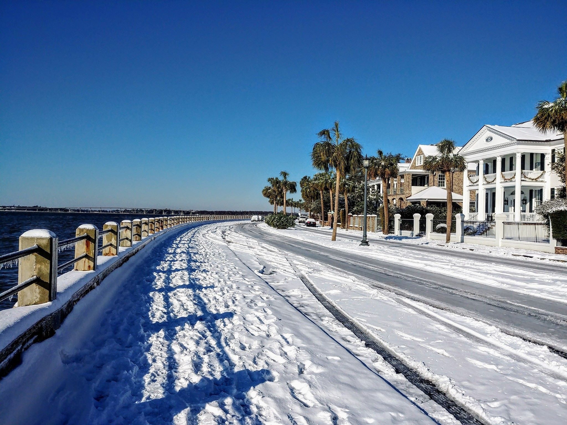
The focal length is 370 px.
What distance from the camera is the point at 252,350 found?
16.3 feet

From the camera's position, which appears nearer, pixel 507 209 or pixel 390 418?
pixel 390 418

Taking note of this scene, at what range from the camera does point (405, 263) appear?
47.9 ft

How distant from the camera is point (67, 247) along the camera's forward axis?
6617mm

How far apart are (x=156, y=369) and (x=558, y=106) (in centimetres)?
2447

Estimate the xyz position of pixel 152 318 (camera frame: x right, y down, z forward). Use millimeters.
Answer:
(-2211, 1794, 6289)

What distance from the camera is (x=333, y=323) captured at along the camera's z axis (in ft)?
21.0

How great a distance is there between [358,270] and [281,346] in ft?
25.5

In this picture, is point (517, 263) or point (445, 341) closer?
point (445, 341)

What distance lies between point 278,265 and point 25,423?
1046 cm

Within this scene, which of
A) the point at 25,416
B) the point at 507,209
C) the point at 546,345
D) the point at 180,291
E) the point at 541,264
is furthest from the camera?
the point at 507,209

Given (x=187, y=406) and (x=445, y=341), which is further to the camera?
(x=445, y=341)

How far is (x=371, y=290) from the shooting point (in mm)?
9023

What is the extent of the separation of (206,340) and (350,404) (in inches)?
94.0

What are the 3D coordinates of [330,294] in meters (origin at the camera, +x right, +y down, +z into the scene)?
(1.09, 1.91, 8.62)

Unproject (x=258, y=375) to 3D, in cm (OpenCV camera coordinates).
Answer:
(-28, 187, 426)

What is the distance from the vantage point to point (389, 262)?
14969 millimetres

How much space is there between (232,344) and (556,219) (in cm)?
2141

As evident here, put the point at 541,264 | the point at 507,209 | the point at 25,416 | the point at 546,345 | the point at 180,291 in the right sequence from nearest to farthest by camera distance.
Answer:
the point at 25,416
the point at 546,345
the point at 180,291
the point at 541,264
the point at 507,209

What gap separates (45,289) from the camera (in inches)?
179

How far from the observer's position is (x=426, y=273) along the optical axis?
39.3 ft

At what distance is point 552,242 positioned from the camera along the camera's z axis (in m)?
20.5

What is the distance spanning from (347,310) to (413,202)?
45823 millimetres
